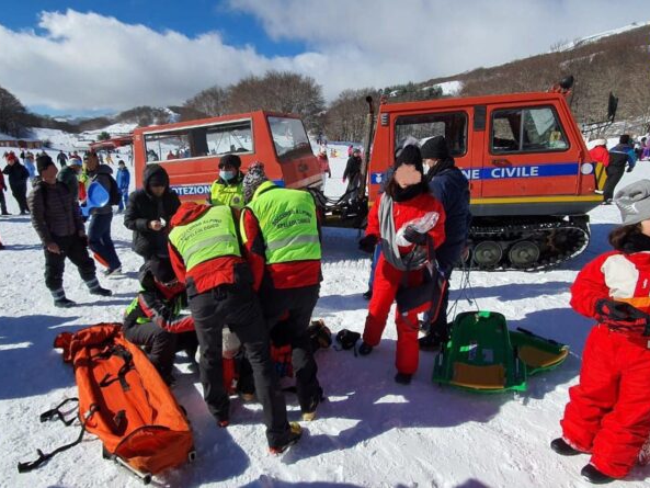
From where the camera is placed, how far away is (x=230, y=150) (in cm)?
609

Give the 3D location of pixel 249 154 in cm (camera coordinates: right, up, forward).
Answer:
(-110, 132, 590)

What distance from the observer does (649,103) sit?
41.7 meters

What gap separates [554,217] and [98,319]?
5676 mm

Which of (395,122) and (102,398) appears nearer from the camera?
(102,398)

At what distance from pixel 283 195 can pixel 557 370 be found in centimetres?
252

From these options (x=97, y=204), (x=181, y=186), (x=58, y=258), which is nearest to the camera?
(x=58, y=258)

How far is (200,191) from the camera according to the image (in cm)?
626

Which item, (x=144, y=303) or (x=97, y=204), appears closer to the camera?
(x=144, y=303)

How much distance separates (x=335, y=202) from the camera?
663 centimetres

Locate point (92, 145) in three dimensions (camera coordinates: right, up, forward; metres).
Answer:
(-4.58, 1.95, 7.97)

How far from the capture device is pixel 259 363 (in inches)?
91.2

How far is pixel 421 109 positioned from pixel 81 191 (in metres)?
6.18

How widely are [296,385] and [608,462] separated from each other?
1.77m

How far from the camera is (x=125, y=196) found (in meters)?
11.5

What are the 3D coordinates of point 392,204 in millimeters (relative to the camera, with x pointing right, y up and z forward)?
(465, 271, 2747)

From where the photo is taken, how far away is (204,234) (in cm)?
221

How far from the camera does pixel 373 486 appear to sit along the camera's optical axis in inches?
85.0

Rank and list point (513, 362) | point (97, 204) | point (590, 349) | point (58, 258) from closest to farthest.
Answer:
point (590, 349)
point (513, 362)
point (58, 258)
point (97, 204)

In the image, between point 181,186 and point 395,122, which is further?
point 181,186

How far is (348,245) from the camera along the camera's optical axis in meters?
7.04

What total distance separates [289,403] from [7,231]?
8629mm

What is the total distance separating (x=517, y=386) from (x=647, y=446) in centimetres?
74
